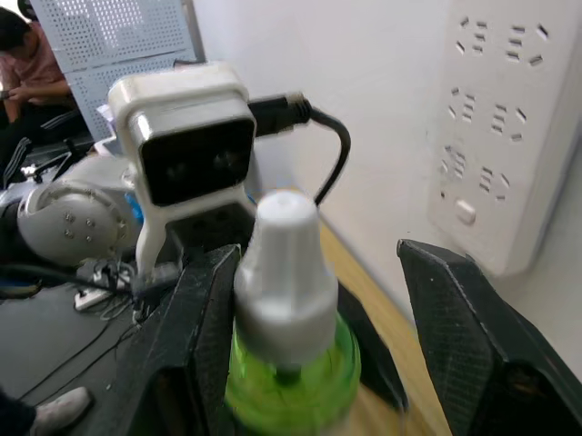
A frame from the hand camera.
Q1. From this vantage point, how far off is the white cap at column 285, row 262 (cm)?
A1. 7.9cm

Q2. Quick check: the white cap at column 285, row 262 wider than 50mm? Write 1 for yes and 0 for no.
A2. 0

